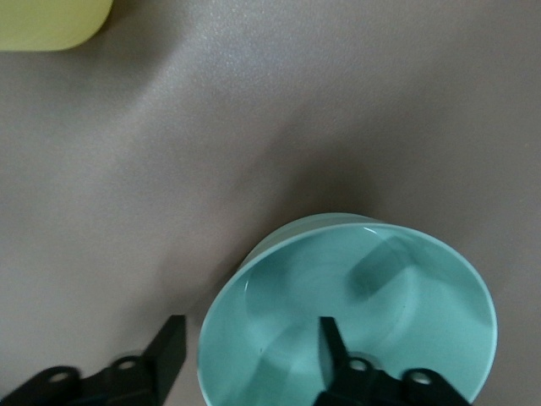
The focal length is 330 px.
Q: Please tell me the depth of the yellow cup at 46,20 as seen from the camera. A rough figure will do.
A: 4 inches.
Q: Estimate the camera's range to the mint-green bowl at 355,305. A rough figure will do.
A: 7 inches.
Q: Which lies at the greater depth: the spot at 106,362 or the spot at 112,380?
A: The spot at 106,362.
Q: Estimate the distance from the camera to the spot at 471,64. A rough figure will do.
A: 5 inches.
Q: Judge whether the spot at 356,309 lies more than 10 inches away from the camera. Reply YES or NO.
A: NO.
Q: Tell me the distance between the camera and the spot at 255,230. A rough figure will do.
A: 6 inches.
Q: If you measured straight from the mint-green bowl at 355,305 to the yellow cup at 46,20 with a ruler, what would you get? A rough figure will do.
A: 7 inches.
